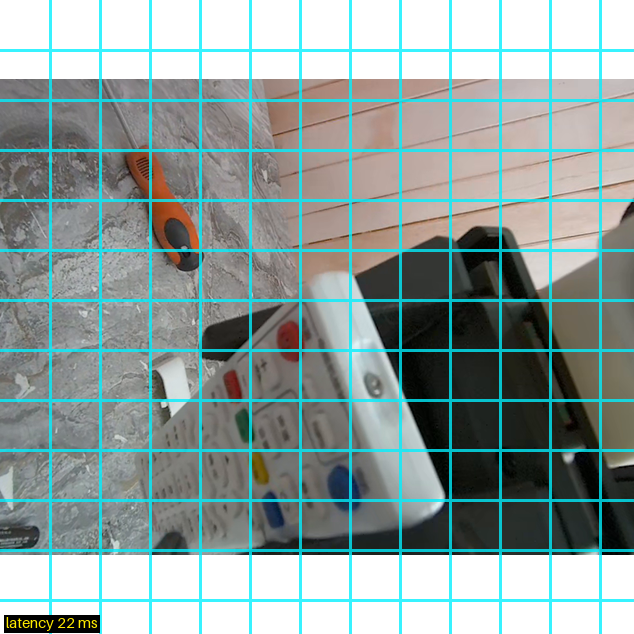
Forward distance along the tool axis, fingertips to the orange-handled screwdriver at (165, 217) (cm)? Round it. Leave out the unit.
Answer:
29
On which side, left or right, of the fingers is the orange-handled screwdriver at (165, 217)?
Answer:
left
